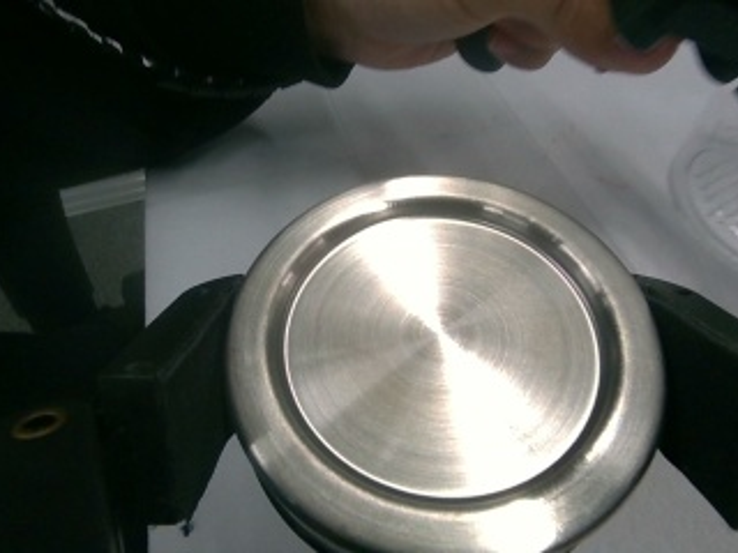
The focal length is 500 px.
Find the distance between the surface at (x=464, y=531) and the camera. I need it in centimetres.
About 6.0 cm from the camera.
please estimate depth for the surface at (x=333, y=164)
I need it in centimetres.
Roughly 26.3 cm from the viewpoint.
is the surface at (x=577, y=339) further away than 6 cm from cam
Yes.
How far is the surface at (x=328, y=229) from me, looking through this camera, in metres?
The surface at (x=328, y=229) sits about 0.084 m away.
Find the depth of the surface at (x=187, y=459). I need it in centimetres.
The surface at (x=187, y=459) sits about 6.7 cm away.
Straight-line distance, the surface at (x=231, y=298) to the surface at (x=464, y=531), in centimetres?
They're about 4.9 cm apart.
